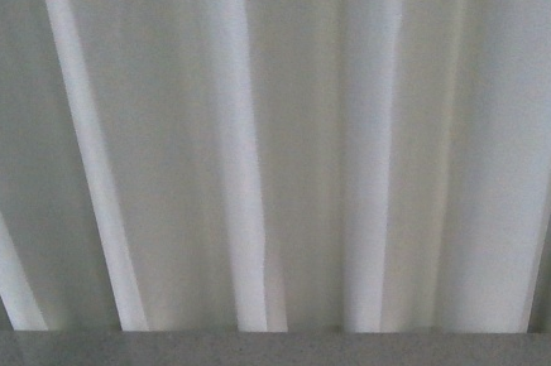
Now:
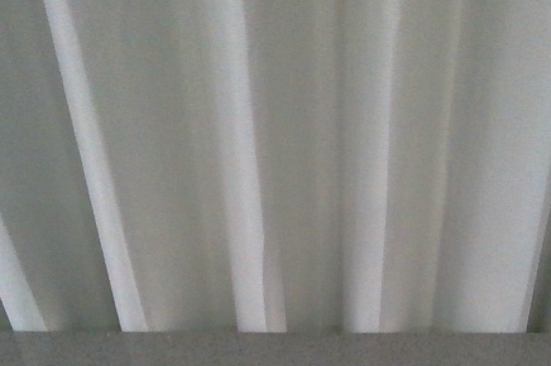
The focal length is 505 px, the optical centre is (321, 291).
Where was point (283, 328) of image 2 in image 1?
[284, 328]
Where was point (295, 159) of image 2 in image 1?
[296, 159]
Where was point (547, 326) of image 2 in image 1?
[548, 326]
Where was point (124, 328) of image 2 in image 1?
[125, 328]
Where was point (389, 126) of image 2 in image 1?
[391, 126]
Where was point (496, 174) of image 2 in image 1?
[497, 175]
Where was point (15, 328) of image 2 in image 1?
[16, 327]
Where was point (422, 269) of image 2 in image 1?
[423, 269]
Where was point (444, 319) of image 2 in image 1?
[445, 320]
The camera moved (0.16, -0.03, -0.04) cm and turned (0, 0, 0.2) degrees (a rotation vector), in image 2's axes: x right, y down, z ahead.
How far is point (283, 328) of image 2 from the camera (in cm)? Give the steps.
Same point in image 1: (284, 328)
Lens distortion: small
Corrected for the turn = (284, 328) rotated by (0, 0, -0.2) degrees = (284, 328)
Disparity in x = 284 − 283 = 1 px, too small to triangulate
Depth by eye ≈ 68.0 cm
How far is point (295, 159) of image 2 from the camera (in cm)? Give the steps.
Same point in image 1: (296, 159)
Lens distortion: small
Corrected for the turn = (296, 159) rotated by (0, 0, -0.2) degrees = (296, 159)
Disparity in x = 296 − 295 = 1 px, too small to triangulate
Depth by eye ≈ 57.4 cm
